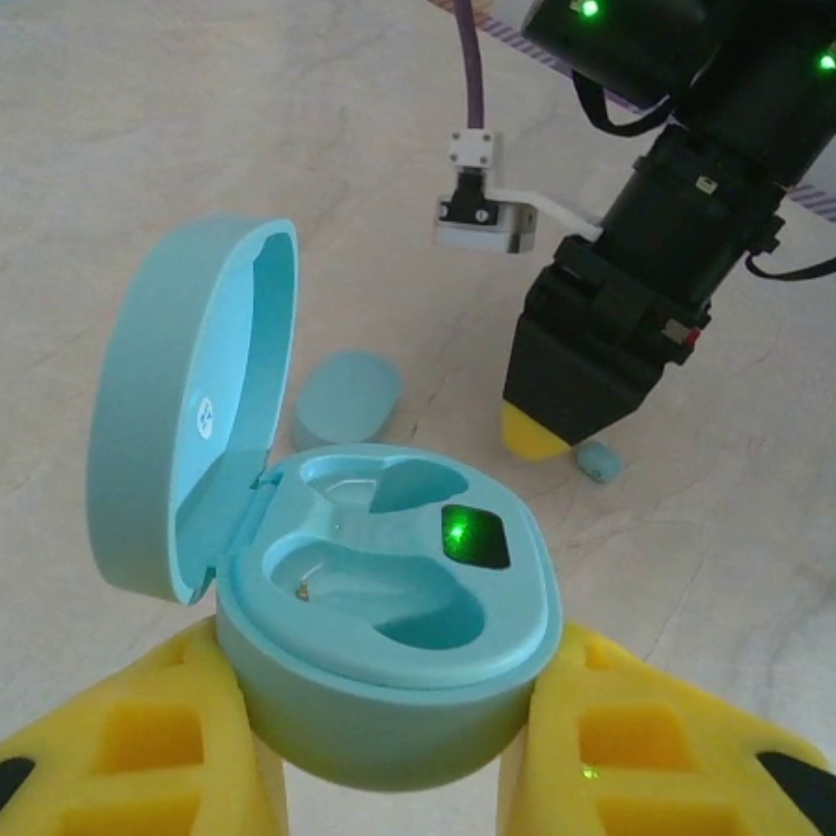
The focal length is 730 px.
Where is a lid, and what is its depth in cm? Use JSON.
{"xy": [183, 416], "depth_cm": 7.4}
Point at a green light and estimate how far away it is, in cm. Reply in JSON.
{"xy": [457, 533], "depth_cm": 9.7}
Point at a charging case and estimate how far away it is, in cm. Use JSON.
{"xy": [393, 593], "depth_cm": 8.6}
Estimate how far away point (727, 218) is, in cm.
27.9
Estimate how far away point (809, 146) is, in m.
0.268
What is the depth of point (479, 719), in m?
0.071
